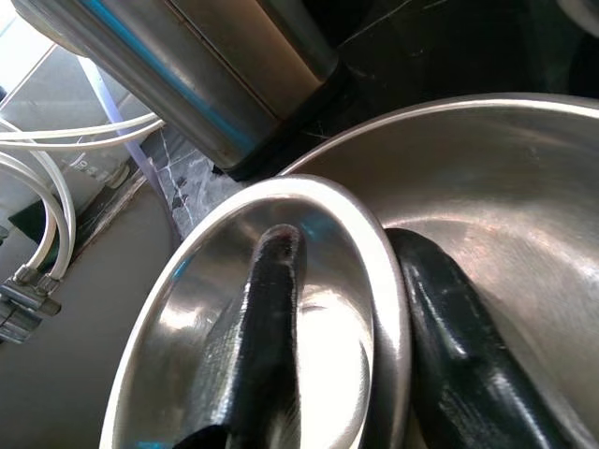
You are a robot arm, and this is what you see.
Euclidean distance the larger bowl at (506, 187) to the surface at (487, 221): 1.3 cm
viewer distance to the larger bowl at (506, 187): 12.0 cm
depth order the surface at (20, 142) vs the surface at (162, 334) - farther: the surface at (20, 142)
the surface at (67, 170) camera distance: 40.1 cm
